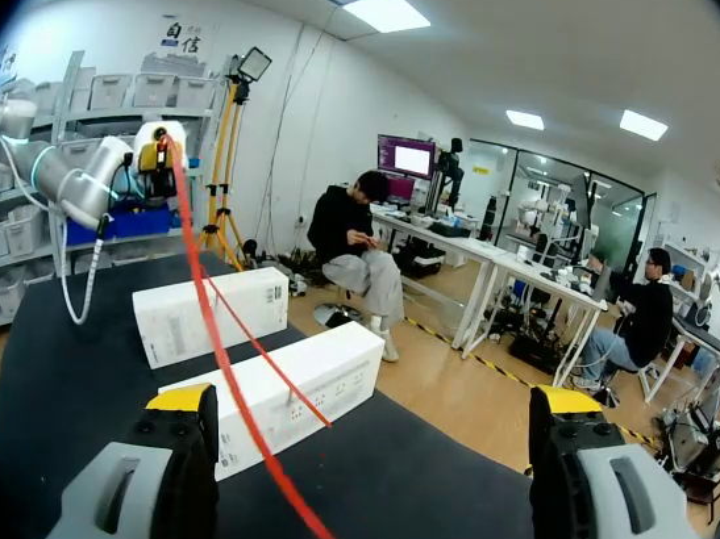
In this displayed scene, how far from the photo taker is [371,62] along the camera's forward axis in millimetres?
2849

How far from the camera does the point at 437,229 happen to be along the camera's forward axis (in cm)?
186.8

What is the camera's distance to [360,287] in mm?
1678

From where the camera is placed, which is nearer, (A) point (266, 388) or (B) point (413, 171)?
(A) point (266, 388)

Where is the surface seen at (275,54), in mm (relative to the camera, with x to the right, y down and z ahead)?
(-850, -2081, 2006)

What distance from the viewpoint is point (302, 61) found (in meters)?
2.24

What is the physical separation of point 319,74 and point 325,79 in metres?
0.11

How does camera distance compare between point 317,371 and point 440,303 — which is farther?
point 440,303

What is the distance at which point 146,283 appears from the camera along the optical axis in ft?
1.78

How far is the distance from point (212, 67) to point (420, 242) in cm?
291.2

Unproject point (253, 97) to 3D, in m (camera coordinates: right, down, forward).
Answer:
(-1.008, -1.583, 2.080)

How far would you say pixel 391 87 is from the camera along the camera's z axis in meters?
3.27

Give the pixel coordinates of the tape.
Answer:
(231, 383)

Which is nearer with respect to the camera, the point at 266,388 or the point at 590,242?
the point at 266,388

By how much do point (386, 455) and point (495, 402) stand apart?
1.46 meters

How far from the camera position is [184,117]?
5.103 ft

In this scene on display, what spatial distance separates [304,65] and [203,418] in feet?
10.35

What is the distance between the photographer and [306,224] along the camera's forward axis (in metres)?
3.11
